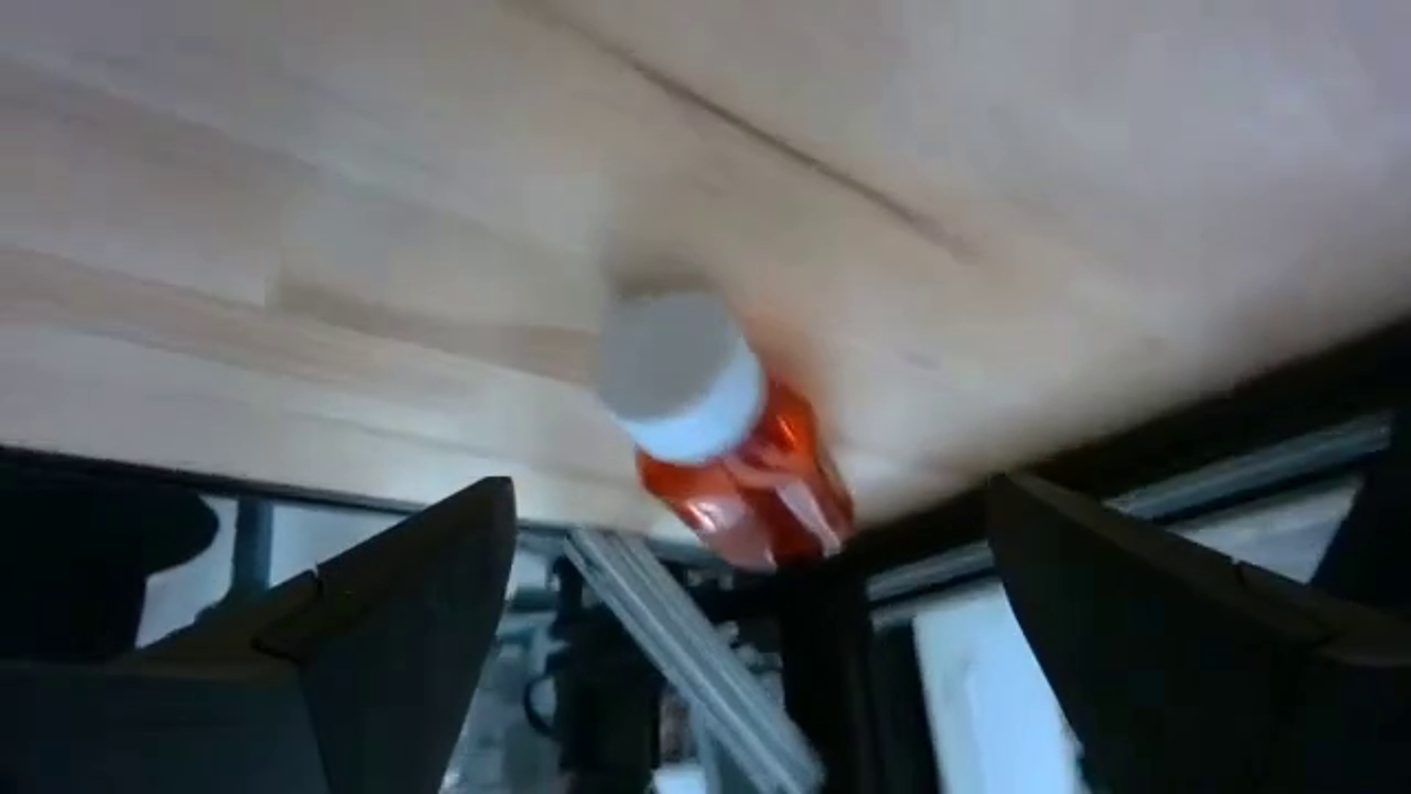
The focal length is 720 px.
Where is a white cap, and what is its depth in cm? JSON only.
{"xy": [684, 389], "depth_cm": 13.3}
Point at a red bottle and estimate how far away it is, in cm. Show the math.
Location: (737, 470)
Endpoints: (639, 473), (797, 394)
Apparent size = √((797 - 639)² + (473 - 394)²) = 177 px
Real size ≈ 4.0 cm
Distance from the camera = focal length × real size / apparent size = 720 × 4.0 / 177 = 16.3 cm
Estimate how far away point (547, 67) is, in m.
0.100
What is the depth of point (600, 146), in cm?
11.2
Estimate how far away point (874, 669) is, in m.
0.299
